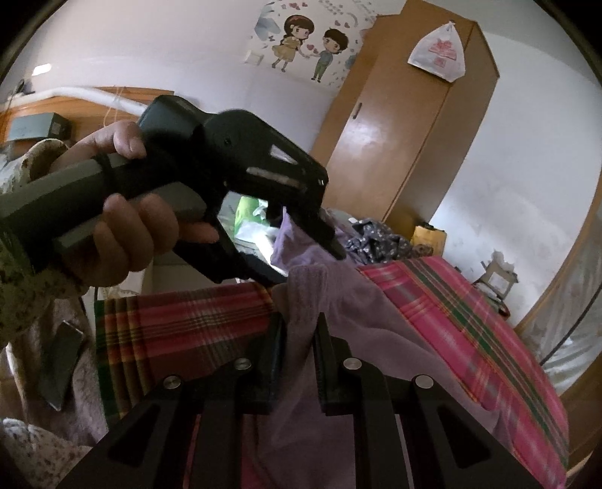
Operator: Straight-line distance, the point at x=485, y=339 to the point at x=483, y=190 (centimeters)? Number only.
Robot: 128.0
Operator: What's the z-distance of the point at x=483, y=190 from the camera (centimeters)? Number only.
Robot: 109.3
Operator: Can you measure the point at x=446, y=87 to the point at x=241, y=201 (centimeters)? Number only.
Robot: 110.7
